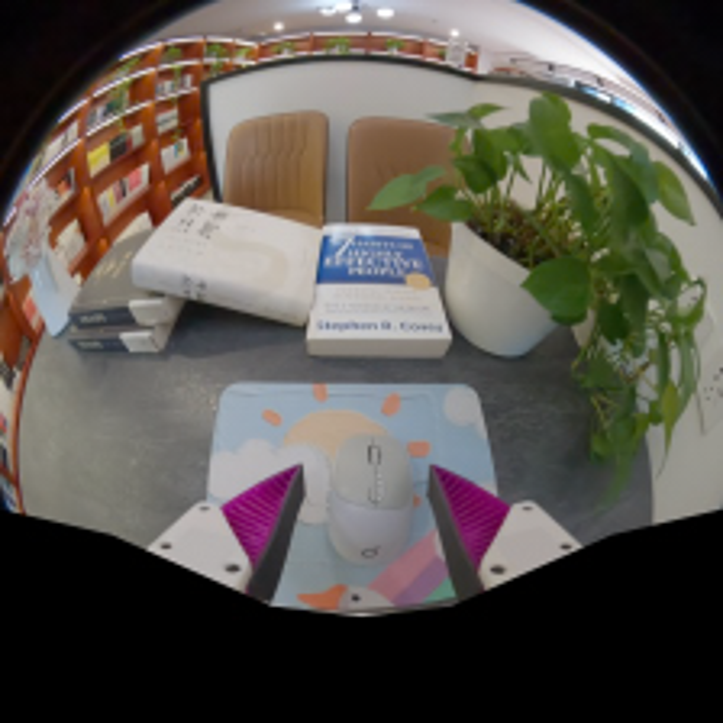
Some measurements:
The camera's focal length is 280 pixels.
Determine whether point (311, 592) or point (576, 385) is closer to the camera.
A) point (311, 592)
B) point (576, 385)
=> A
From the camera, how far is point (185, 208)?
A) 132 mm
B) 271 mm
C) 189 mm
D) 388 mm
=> B
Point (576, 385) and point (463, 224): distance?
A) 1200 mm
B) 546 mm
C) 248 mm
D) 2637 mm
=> C
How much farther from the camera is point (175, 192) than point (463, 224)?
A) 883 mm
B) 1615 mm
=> B
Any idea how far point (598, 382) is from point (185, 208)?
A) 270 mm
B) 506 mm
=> B
